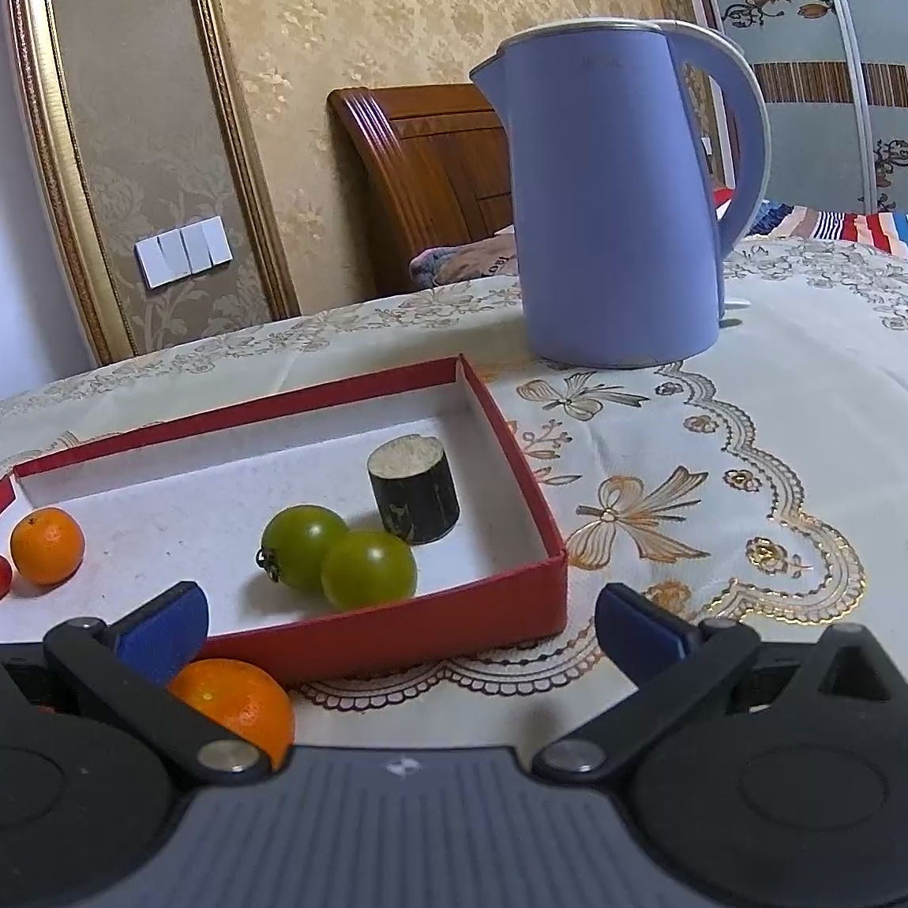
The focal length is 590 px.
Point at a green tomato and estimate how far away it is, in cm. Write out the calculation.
Location: (367, 568)
Endpoints: (320, 576), (413, 559)
Size in pixels = √((413 - 320)² + (576 - 559)²) = 95 px
Actual size ≈ 3.3 cm
Distance = focal length × actual size / size in pixels = 590 × 3.3 / 95 = 20.5 cm
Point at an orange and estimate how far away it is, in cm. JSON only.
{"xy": [46, 543], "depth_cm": 26.0}
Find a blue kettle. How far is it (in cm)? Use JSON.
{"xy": [621, 237], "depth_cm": 33.6}
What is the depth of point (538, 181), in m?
0.354
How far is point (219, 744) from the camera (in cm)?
5.8
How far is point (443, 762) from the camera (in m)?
0.056
